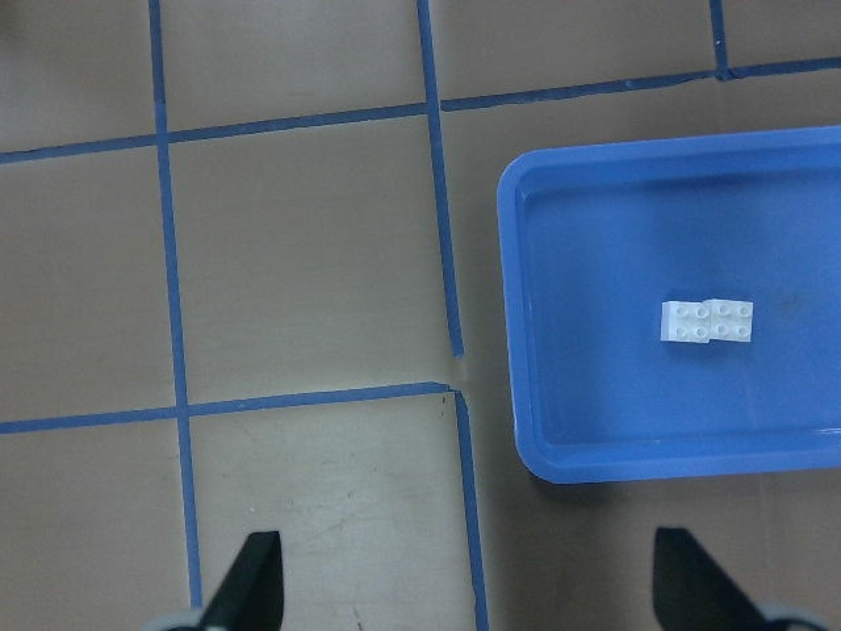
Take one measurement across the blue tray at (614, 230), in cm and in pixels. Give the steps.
Real span ≈ 26.3 cm
Edge pixels: (667, 140), (688, 475)
Span in pixels = √((688 - 667)² + (475 - 140)²) = 336 px
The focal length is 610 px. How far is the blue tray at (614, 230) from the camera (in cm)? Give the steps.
Distance from the camera = focal length × real span / span in pixels = 610 × 26.3 / 336 = 47.7 cm
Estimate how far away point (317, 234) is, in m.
0.53
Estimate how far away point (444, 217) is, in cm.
52.1
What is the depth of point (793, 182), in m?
0.51
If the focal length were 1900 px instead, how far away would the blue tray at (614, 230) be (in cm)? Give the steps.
Distance from the camera = focal length × real span / span in pixels = 1900 × 26.3 / 336 = 148.7 cm
